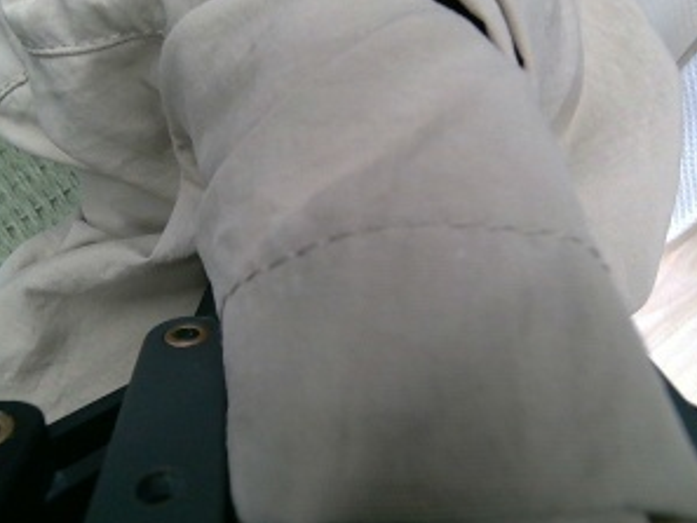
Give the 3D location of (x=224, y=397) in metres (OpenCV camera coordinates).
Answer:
(-0.017, 0.019, 0.070)

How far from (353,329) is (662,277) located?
34.5 centimetres

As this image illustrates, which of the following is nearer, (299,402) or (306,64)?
(299,402)

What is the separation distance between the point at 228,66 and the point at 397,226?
0.156 feet

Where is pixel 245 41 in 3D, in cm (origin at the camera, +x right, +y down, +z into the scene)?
(-1.8, -3.9, 9.0)

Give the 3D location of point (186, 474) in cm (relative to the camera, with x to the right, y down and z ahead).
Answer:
(-1.8, 2.4, 5.6)

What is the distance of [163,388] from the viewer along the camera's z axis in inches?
2.77

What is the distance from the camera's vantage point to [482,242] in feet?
0.211

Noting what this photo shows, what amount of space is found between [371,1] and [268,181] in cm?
3.9

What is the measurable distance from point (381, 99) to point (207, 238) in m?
0.035

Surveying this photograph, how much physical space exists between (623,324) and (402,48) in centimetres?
5.2

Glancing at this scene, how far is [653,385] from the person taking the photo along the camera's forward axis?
6.2 centimetres

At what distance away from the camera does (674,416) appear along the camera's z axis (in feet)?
0.205

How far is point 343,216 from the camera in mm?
68

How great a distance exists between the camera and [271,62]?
3.39 inches

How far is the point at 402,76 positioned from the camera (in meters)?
0.079

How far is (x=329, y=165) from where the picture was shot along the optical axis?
73 mm

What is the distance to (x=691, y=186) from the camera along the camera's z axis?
12.78 inches

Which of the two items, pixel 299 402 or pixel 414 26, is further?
pixel 414 26

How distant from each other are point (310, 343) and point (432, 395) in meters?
0.016
